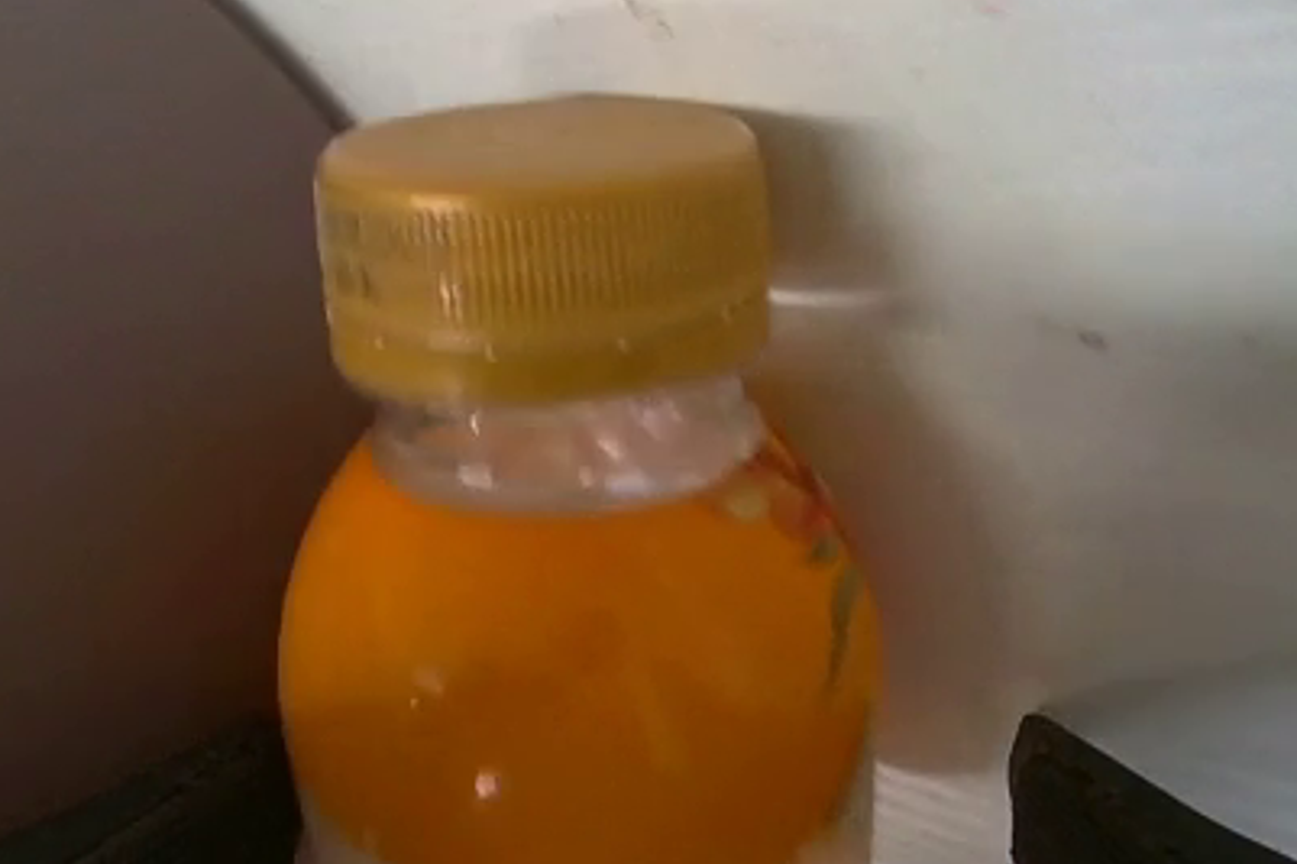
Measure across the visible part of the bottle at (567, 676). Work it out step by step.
Actual span ≈ 5.8 cm
Edges: (283, 676), (878, 676)
Apparent span = 878 - 283 = 595 px
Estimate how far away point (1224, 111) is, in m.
0.090
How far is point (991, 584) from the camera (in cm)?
13.7
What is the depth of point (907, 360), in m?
0.124
